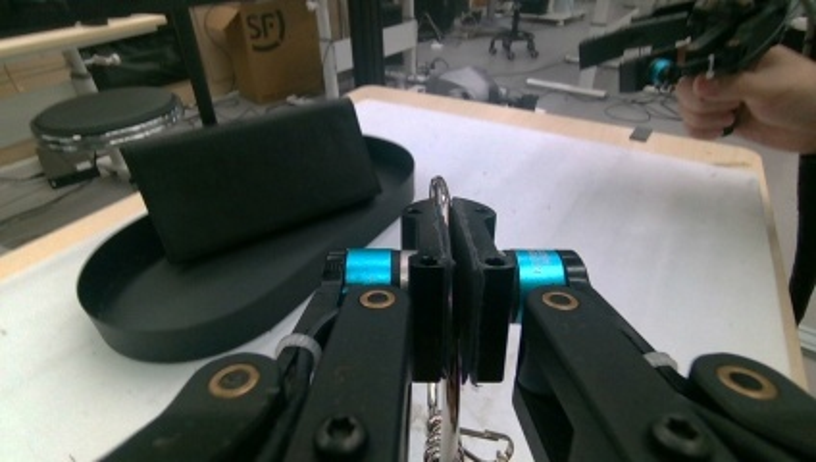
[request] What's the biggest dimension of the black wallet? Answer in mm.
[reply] 184 millimetres
